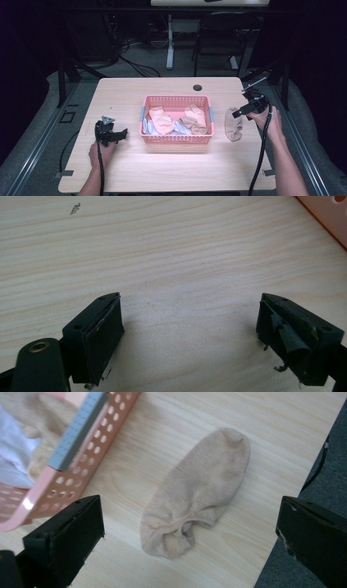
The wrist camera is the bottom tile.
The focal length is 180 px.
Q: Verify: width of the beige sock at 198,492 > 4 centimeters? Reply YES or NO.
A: YES
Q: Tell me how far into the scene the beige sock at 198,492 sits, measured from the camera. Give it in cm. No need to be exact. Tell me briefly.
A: 22 centimeters.
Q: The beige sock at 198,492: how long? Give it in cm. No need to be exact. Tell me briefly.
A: Maybe 17 centimeters.
